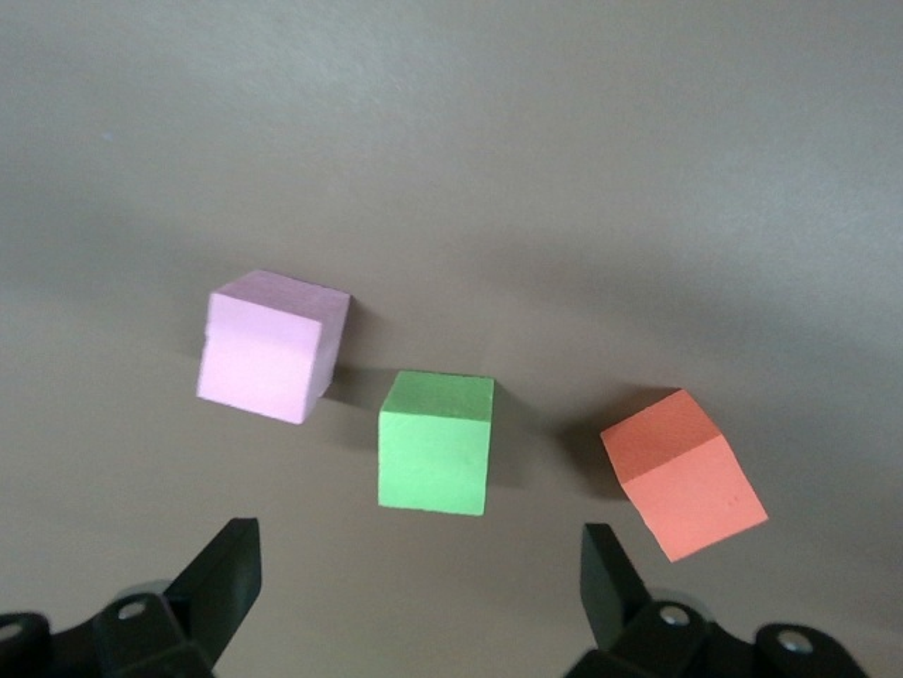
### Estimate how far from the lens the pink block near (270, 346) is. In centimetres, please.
It's roughly 29cm from the lens.

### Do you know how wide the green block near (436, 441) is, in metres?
That'd be about 0.06m.

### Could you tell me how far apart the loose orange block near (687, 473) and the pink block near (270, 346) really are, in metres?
Somewhere around 0.23m.

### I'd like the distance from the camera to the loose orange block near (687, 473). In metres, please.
It's about 0.30m away.

